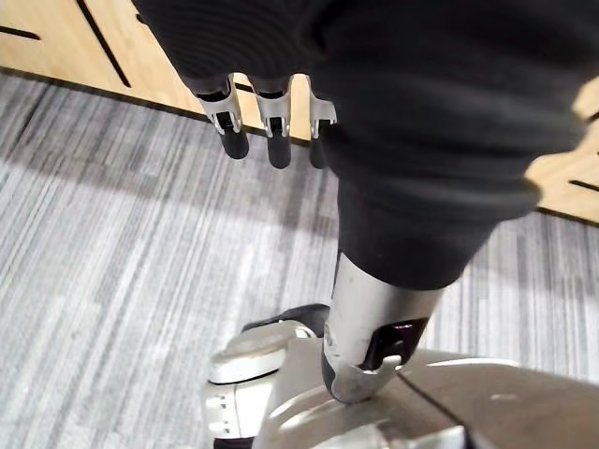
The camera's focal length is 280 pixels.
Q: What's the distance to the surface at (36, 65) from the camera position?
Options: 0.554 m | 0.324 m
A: 0.554 m
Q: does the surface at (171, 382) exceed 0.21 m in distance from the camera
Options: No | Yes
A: Yes
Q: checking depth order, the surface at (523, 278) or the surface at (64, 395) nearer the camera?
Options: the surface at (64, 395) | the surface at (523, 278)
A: the surface at (64, 395)
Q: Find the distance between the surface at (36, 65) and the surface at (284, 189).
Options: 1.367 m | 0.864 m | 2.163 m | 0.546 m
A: 0.546 m
